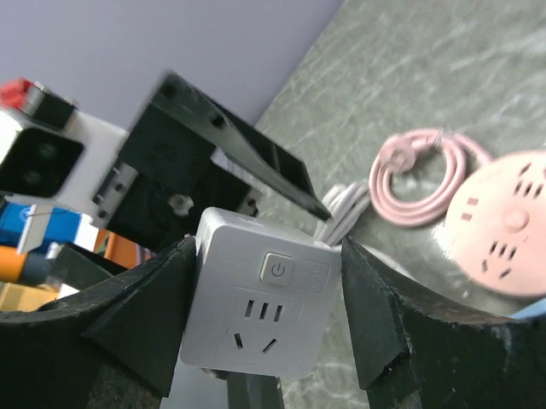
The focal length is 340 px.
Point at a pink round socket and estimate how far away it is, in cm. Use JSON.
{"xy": [496, 217], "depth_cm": 23.9}
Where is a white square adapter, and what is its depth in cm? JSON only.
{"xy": [268, 280], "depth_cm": 12.9}
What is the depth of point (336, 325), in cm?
36.9
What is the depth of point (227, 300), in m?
0.13
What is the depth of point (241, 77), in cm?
69.1
